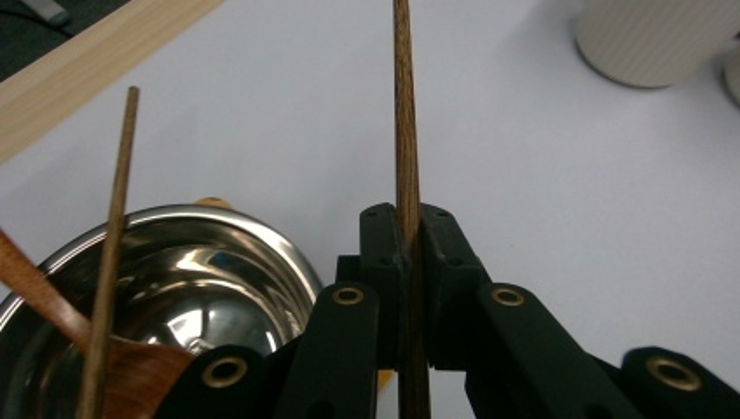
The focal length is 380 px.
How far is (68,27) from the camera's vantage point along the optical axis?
1.265m

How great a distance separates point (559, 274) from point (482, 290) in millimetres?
154

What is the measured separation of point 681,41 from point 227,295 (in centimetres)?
29.3

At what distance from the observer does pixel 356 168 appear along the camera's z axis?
0.230m

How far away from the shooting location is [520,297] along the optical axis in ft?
0.235

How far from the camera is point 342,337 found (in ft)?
0.199

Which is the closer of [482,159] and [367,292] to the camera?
[367,292]

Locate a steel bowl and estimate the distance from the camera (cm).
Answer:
(217, 262), 17.4 cm

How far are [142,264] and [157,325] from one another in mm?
33

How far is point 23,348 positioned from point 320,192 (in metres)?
0.145

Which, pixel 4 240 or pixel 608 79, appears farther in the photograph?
pixel 608 79

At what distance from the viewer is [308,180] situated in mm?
226

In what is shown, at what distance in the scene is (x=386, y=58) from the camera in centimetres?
26.9

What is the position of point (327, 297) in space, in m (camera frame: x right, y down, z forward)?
(-0.008, 0.017, 0.072)

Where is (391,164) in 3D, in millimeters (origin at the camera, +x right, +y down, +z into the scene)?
(13, -27, 231)

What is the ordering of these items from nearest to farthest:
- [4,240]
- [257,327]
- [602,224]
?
[4,240] → [257,327] → [602,224]

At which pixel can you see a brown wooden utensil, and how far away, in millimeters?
(35,288), 141 millimeters

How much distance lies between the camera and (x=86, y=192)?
8.70 inches

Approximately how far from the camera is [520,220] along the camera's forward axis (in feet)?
0.711

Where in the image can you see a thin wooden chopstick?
(402, 123)
